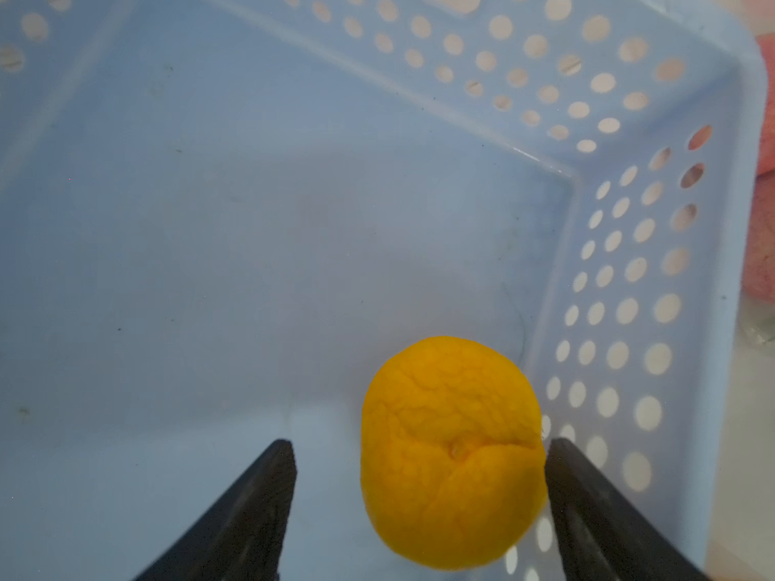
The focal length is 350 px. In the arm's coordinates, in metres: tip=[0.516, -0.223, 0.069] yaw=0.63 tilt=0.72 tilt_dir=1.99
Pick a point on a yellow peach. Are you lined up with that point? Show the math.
Yellow peach: at (451, 456)
Going straight down, the gripper lands at: (421, 458)
Error right in the image ≈ 0.008 m
Error up in the image ≈ 0.001 m
Image right, in the arm's axes = (cos(yaw), sin(yaw)) = (cos(0.63), sin(0.63)) = (0.808, 0.589)
Image up, in the arm's axes = (-sin(yaw), cos(yaw)) = (-0.589, 0.808)
Move = error right × image right + error up × image up = 0.008 × (0.808, 0.589) + 0.001 × (-0.589, 0.808) = (0.006, 0.006) m
Goal = tip + move = (0.516, -0.223) + (0.006, 0.006) = (0.522, -0.217) m
Distance to move = √(0.006² + 0.006²) = 0.008 m
Lined up (within 0.02 m)? 0.008 < 0.02, so yes
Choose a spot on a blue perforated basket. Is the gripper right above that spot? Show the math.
Blue perforated basket: at (744, 178)
Going straight down, the gripper lands at: (421, 458)
Error right in the image ≈ 0.093 m
Error up in the image ≈ 0.073 m
Image right, in the arm's axes = (cos(yaw), sin(yaw)) = (cos(0.63), sin(0.63)) = (0.808, 0.589)
Image up, in the arm's axes = (-sin(yaw), cos(yaw)) = (-0.589, 0.808)
Move = error right × image right + error up × image up = 0.093 × (0.808, 0.589) + 0.073 × (-0.589, 0.808) = (0.032, 0.114) m
Goal = tip + move = (0.516, -0.223) + (0.032, 0.114) = (0.548, -0.109) m
Distance to move = √(0.032² + 0.114²) = 0.118 m
Lined up (within 0.02 m)? 0.118 ≥ 0.02, so no
